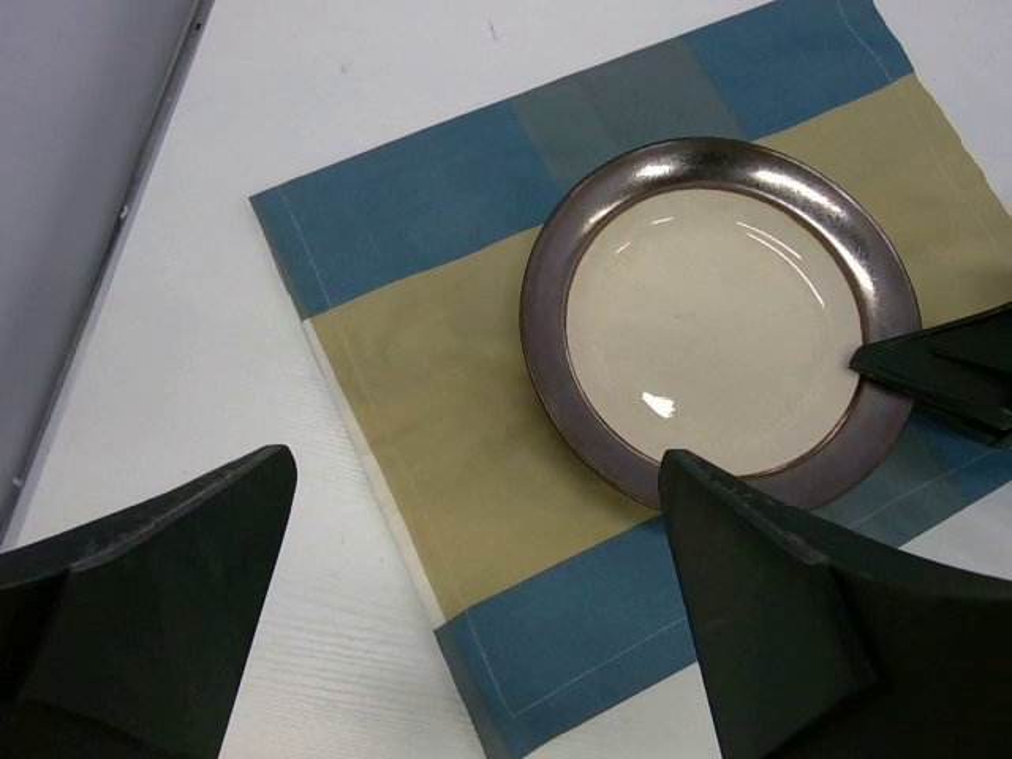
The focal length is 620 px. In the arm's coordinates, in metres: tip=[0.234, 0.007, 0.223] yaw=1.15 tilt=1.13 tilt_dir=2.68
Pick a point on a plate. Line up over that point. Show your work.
Plate: at (707, 283)
Spot straight below the gripper: (462, 508)
Gap right in the picture: about 0.151 m
Gap up in the picture: about 0.139 m
Picture right, in the arm's axes = (cos(yaw), sin(yaw)) = (cos(1.15), sin(1.15)) = (0.408, 0.913)
Picture up, in the arm's axes = (-sin(yaw), cos(yaw)) = (-0.913, 0.408)
Move = gap right * picture right + gap up * picture up = 0.151 * (0.408, 0.913) + 0.139 * (-0.913, 0.408) = (-0.065, 0.195) m
Target = tip + move = (0.234, 0.007) + (-0.065, 0.195) = (0.169, 0.202) m
Length of the move = sqrt((-0.065)^2 + 0.195^2) = 0.206 m
Lined up already (within 0.02 m)? 0.206 >= 0.02, so no
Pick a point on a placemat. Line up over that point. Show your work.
Placemat: at (543, 573)
Spot straight below the gripper: (462, 508)
Gap right in the picture: about 0.045 m
Gap up in the picture: about -0.036 m
Picture right, in the arm's axes = (cos(yaw), sin(yaw)) = (cos(1.15), sin(1.15)) = (0.408, 0.913)
Picture up, in the arm's axes = (-sin(yaw), cos(yaw)) = (-0.913, 0.408)
Move = gap right * picture right + gap up * picture up = 0.045 * (0.408, 0.913) + (-0.036) * (-0.913, 0.408) = (0.051, 0.026) m
Target = tip + move = (0.234, 0.007) + (0.051, 0.026) = (0.285, 0.033) m
Length of the move = sqrt(0.051^2 + 0.026^2) = 0.057 m
Lined up already (within 0.02 m)? 0.057 >= 0.02, so no
